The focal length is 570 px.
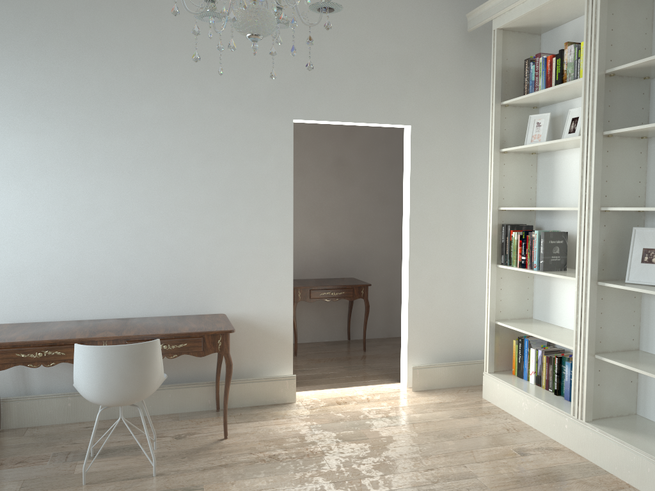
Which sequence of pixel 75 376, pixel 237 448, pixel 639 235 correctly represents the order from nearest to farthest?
pixel 75 376 < pixel 639 235 < pixel 237 448

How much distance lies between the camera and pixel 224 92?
3844 millimetres

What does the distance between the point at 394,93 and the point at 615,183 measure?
1713mm

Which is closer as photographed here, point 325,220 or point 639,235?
point 639,235

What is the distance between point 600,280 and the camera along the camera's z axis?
124 inches

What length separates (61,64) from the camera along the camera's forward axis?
355 cm

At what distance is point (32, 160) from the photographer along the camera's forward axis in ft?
11.6

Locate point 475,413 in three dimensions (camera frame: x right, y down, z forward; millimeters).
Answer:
(998, 1136, 3825)

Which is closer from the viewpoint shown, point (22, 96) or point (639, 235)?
point (639, 235)

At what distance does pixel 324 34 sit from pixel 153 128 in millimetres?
1363

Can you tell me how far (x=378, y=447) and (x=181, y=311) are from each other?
158 cm

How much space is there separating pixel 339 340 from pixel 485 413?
90.6 inches

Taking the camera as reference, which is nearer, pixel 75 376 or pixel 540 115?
pixel 75 376

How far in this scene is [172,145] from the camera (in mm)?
3772

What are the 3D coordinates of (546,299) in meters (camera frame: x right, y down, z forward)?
(1.56, 0.38, 4.04)

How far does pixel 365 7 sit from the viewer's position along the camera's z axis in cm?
409

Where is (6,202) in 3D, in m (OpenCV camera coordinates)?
(-1.99, -0.27, 3.52)

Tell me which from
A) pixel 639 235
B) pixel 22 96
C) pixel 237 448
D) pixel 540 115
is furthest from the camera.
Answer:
pixel 540 115

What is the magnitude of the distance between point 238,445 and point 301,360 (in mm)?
1878

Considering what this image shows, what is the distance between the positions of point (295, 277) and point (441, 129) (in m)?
2.21

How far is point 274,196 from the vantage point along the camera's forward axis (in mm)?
3988

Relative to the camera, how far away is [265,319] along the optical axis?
4.03 metres

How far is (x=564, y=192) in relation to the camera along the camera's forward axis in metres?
3.85
